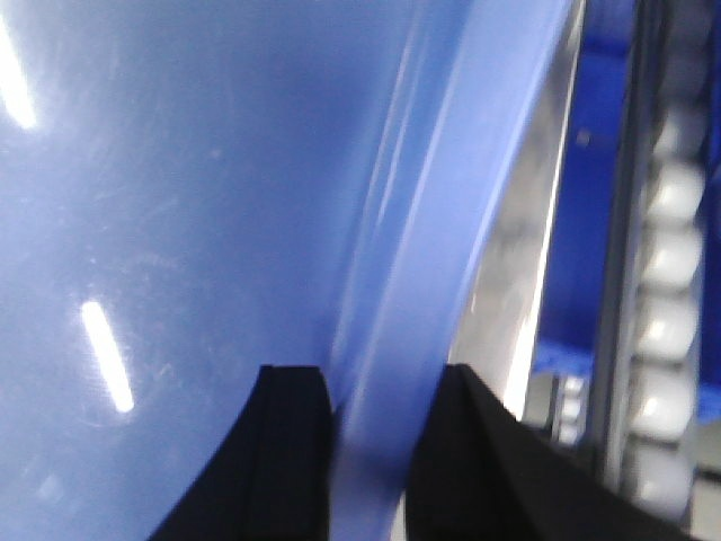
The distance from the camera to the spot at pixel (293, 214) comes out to 18.6 cm.
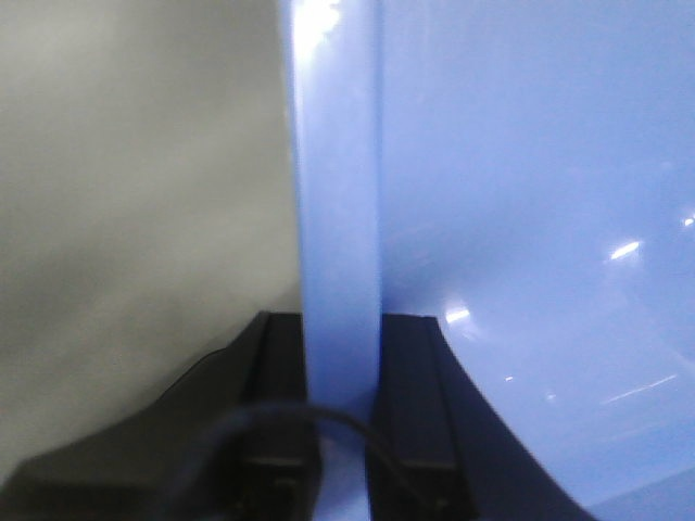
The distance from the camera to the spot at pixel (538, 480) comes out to 6.6 cm.
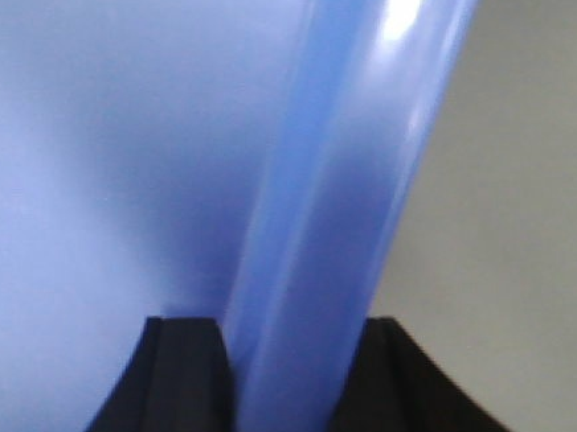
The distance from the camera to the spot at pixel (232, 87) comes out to 12.2 cm.
